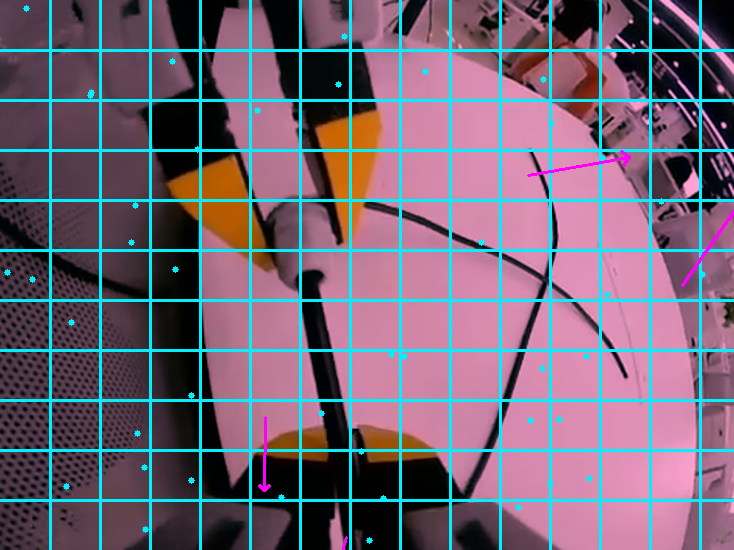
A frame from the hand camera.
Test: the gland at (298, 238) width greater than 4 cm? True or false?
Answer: false
